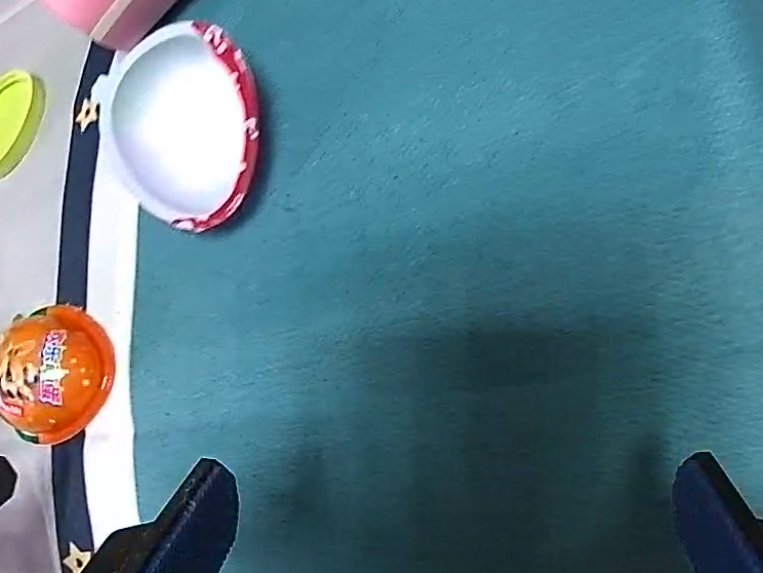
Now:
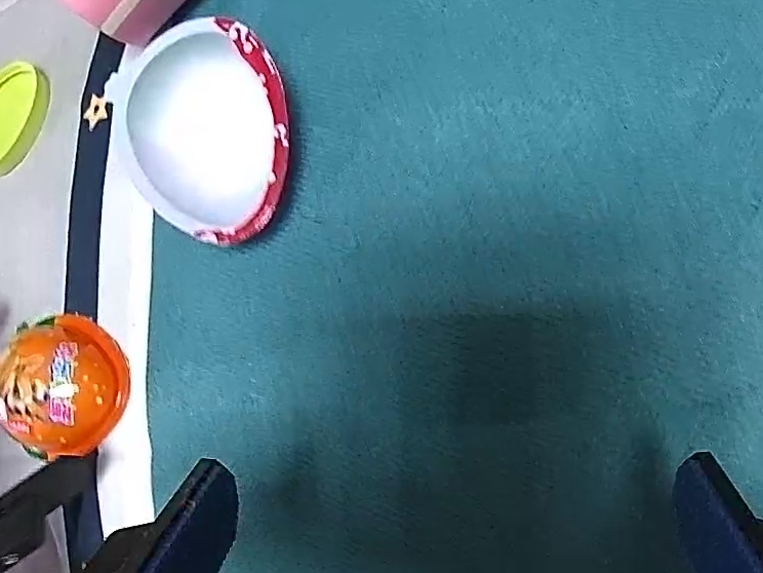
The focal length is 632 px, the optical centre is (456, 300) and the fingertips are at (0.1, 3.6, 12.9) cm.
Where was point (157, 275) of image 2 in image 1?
[140, 263]
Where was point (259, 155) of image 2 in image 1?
[232, 148]
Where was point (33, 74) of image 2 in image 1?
[29, 82]
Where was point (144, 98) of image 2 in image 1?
[127, 99]
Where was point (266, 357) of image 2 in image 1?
[239, 337]
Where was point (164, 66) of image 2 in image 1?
[145, 69]
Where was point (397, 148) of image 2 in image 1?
[359, 139]
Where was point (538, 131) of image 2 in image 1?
[491, 118]
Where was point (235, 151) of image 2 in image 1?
[209, 145]
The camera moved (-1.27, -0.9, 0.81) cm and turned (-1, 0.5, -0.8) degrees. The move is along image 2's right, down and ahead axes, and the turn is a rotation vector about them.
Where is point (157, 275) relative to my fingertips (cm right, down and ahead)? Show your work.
Same point in image 1: (140, 263)
Lens distortion: large, but it has little effect on this depth
Without the rotation = (140, 263) rotated by (1, -0.5, 0.8) degrees = (133, 247)
Parallax in y = 247 − 275 = -28 px
Pixels from centre = 247 − 300 = -53 px
Depth = (focal length × move down − pixels from centre × move ahead) ÷ parallax = (632 × (-0.9) − (-53) × 0.81) ÷ (-28) = (-568.8 − (-42.93)) ÷ (-28) = -525.87 ÷ (-28) = 18.8 cm
Right of the camera ≈ -9.6 cm
Down from the camera ≈ -0.8 cm
From the fingertips = (right, down, depth) − fingertips = (-9.6, -0.8, 18.8) − (0.1, 3.6, 12.9) = (-9.7, -4.4, 5.9) cm
Would closing now pinch that exact spot? no
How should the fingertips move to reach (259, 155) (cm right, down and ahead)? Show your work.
Same point in image 1: (232, 148)
Lens distortion: too large to triangulate
Estimated depth ≈ 16.6 cm
Right of the camera ≈ -5.4 cm
Down from the camera ≈ -4.0 cm
From the fingertips = (right, down, depth) − fingertips = (-5.4, -4.0, 16.6) − (0.1, 3.6, 12.9) = (-5.5, -7.6, 3.7) cm
Would closing now pinch that exact spot? no
